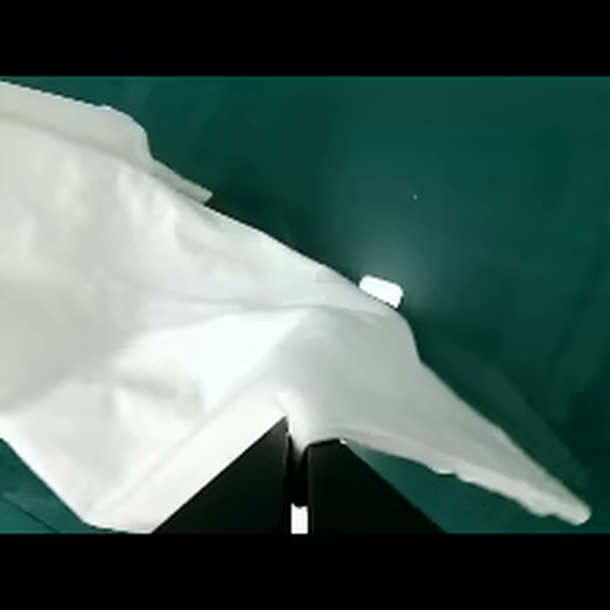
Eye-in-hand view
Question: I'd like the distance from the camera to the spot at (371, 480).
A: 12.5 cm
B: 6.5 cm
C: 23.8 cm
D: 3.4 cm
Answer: A

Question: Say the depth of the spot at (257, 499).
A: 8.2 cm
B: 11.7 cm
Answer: B

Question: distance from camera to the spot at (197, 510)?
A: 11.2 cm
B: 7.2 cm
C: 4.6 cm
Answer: A

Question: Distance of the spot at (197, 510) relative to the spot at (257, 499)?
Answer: 1.2 cm

